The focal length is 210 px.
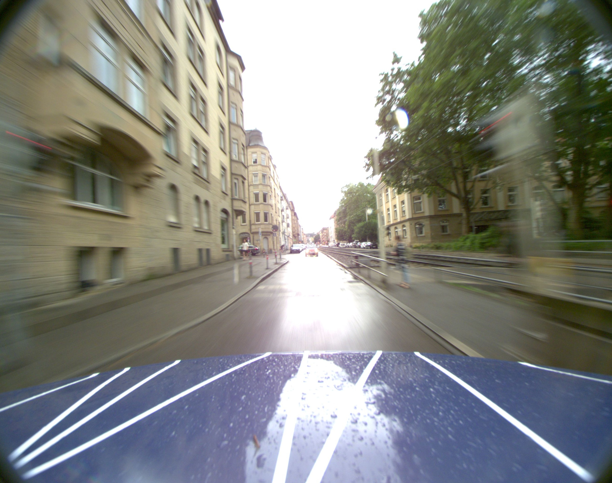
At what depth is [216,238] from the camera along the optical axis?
14.8m

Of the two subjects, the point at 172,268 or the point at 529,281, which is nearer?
the point at 529,281

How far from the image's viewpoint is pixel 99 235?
262 inches

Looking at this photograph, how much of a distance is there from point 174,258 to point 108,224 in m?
3.61

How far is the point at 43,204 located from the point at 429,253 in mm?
31354

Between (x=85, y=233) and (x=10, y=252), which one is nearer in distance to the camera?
(x=10, y=252)

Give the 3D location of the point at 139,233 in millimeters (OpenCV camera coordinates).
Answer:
(-6414, -415, 8225)

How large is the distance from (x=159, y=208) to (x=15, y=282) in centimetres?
534

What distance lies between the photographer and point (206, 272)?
1206cm

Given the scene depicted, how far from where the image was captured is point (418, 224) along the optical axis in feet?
113

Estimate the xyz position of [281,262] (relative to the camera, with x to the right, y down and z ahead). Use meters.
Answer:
(-2.11, 1.51, 17.73)

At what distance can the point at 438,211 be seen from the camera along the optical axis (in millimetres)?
33092

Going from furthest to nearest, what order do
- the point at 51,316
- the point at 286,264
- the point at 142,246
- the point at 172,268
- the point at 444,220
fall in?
the point at 444,220, the point at 286,264, the point at 172,268, the point at 142,246, the point at 51,316

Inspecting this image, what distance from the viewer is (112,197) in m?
7.67

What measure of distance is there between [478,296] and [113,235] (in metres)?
10.9

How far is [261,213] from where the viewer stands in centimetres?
3475

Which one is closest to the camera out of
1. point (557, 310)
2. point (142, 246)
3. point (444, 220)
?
point (557, 310)

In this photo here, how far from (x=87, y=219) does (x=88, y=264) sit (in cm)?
139

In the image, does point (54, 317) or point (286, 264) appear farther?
point (286, 264)

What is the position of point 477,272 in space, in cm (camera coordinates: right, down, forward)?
(859, 145, 1083)

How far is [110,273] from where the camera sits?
752cm

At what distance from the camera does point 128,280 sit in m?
7.56

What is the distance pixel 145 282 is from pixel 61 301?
281cm
